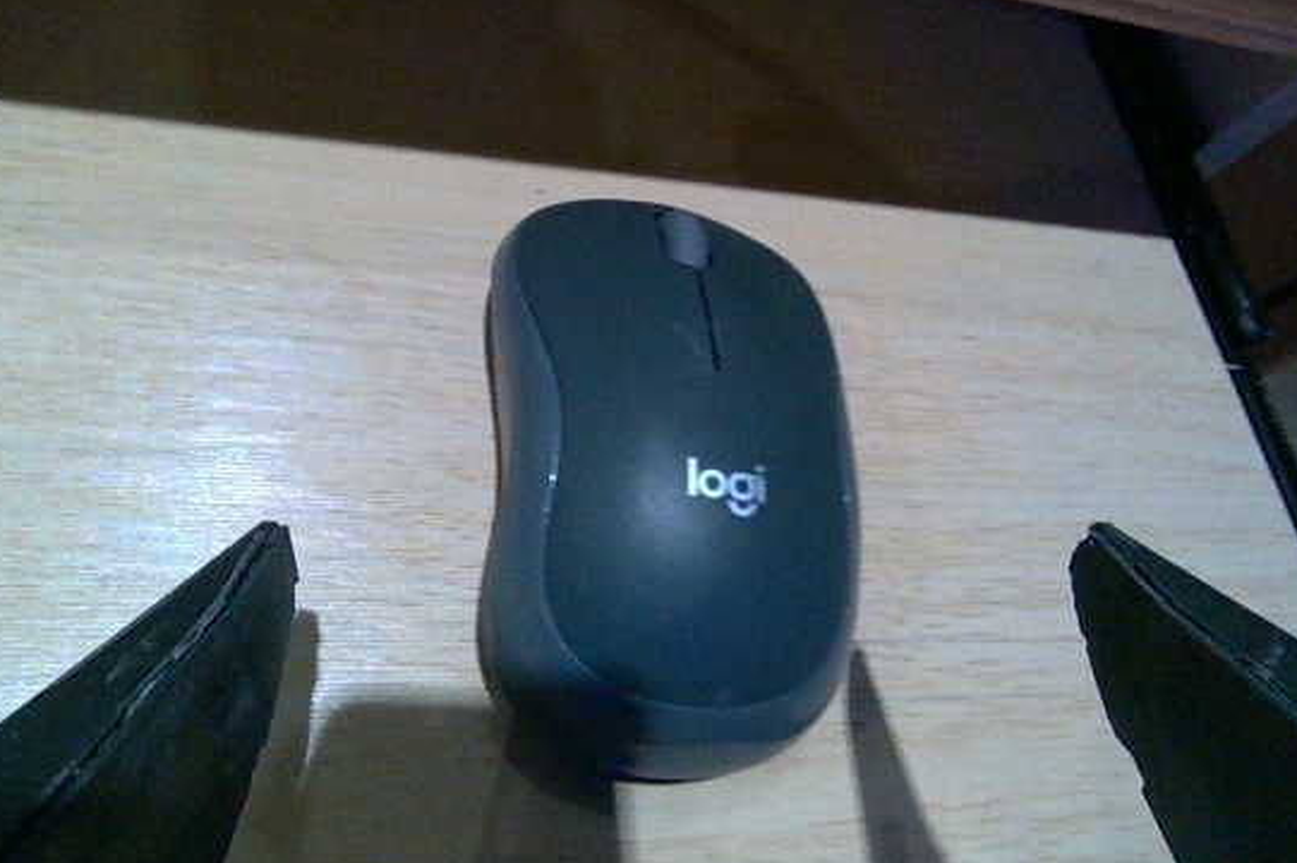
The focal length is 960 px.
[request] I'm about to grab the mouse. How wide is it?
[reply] around 50 millimeters
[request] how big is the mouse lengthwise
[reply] around 81 millimeters
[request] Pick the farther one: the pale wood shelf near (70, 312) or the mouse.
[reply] the pale wood shelf
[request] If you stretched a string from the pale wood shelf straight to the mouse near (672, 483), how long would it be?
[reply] around 94 millimeters
